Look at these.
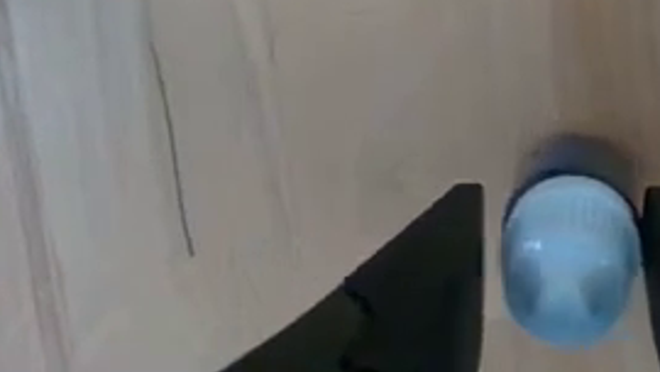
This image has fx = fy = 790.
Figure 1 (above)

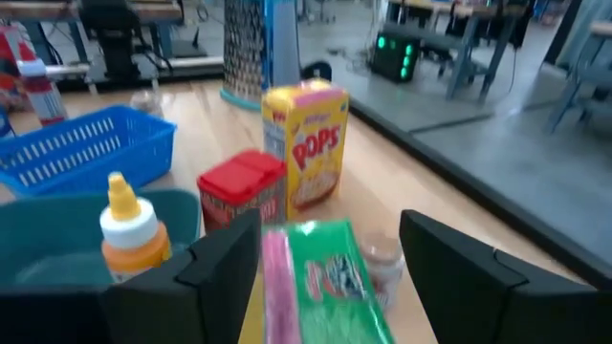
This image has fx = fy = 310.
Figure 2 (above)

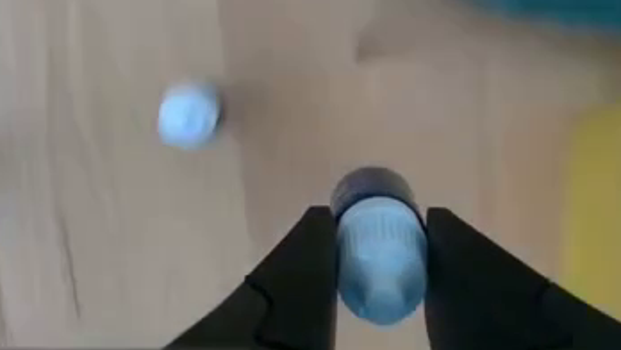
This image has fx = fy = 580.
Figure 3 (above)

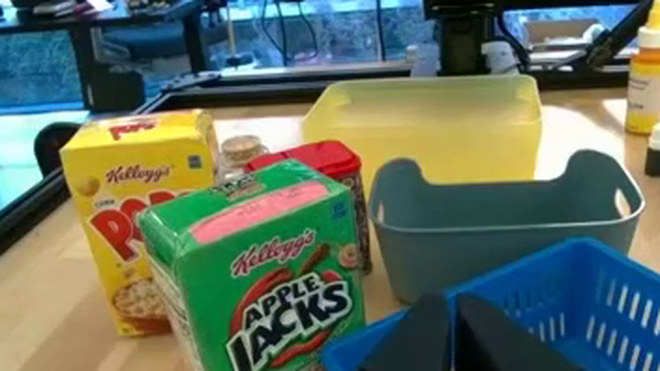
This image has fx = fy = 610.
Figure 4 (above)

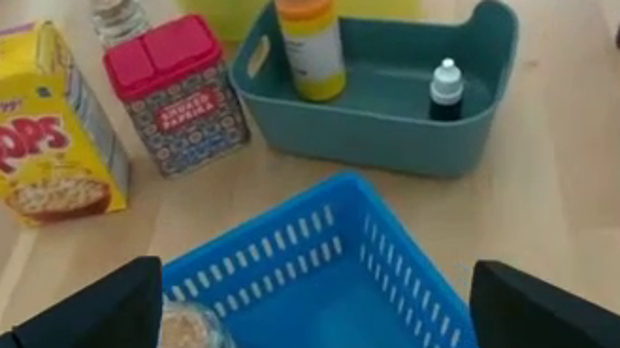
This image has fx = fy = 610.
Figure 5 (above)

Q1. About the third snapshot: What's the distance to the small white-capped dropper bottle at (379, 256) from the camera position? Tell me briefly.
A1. Close to 9.1 cm.

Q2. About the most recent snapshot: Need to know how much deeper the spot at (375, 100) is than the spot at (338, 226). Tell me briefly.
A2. About 8.9 cm further away.

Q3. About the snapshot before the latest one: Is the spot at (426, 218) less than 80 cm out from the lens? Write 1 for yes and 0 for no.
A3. 1

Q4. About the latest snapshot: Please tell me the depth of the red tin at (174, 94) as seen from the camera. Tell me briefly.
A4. It's roughly 34.8 cm from the lens.

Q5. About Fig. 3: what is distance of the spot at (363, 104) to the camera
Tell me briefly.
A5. Estimated at 21.5 cm.

